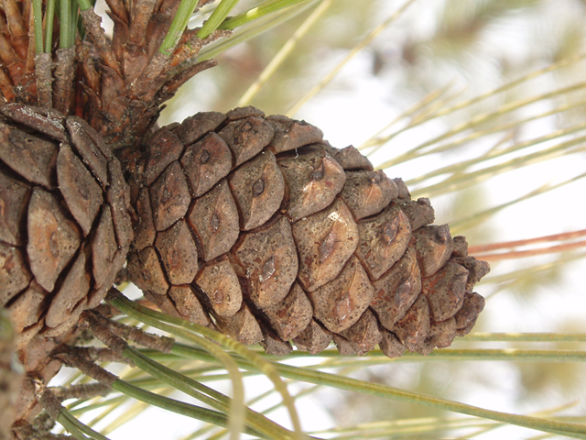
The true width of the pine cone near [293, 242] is 4 cm.
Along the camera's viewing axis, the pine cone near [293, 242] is 10 cm out.
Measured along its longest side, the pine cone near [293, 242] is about 6 cm.
